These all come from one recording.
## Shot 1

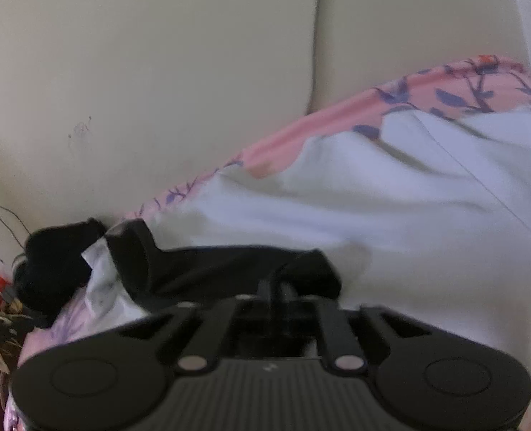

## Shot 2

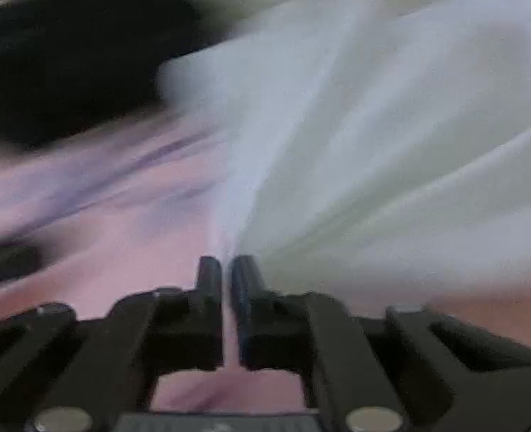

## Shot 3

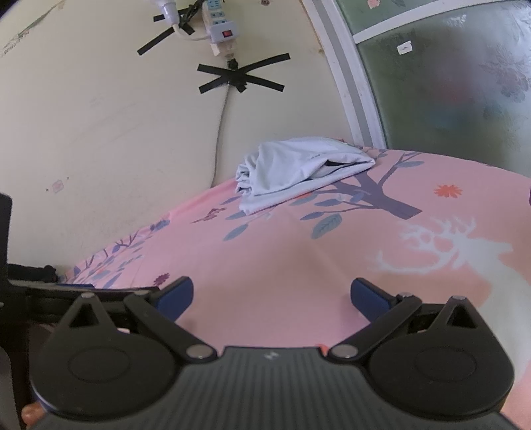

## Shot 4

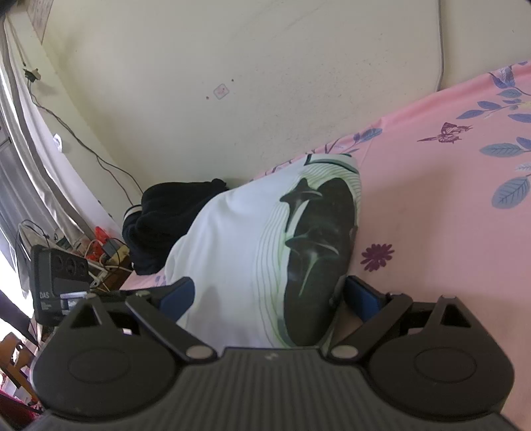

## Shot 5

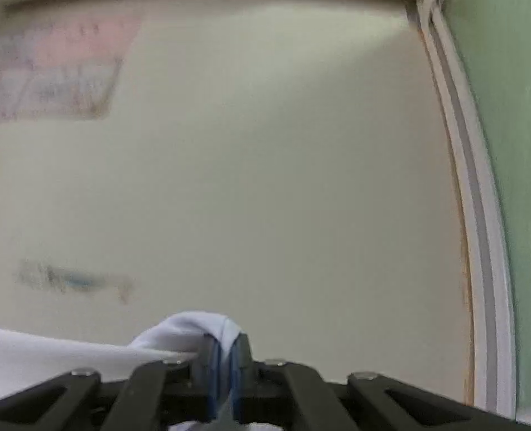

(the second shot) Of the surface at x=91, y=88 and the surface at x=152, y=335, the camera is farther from the surface at x=91, y=88.
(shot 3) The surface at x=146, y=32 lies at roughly 410 mm from the camera.
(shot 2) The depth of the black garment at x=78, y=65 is 417 mm.
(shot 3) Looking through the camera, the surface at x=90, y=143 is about 450 mm away.
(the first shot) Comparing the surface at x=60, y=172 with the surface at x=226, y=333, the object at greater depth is the surface at x=60, y=172.
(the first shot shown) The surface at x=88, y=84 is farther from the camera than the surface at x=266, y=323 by 253 mm.
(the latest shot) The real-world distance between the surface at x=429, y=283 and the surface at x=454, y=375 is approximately 182 mm.
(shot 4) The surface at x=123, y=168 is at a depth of 786 mm.
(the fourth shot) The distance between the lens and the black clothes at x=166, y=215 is 508 mm.
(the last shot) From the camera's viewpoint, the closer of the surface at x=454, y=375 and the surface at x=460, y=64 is the surface at x=454, y=375.
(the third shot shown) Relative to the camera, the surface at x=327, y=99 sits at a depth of 603 mm.
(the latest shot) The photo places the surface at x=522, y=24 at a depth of 624 mm.
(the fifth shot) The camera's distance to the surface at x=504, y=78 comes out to 718 mm.
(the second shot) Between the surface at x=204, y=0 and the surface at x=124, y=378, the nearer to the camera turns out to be the surface at x=124, y=378.
